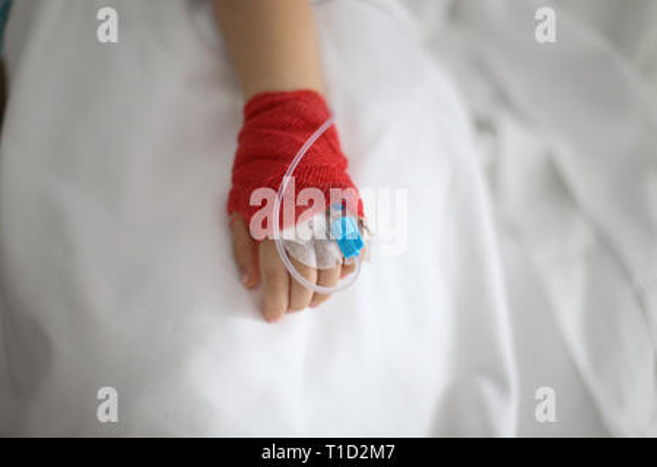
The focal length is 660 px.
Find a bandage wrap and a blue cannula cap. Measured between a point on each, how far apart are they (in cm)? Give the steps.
Bandage wrap: pixel (279, 149), depth ≈ 34.3 cm
Blue cannula cap: pixel (348, 237), depth ≈ 32.6 cm
Difference across the image ≈ 5.7 cm
Depth difference = 34.3 − 32.6 = 1.7 cm
Total distance = √(difference across the image² + depth difference²) = √(5.7² + 1.7²) = 5.9 cm
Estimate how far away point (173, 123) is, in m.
0.376
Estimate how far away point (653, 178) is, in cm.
44.4
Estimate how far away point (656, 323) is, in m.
0.418
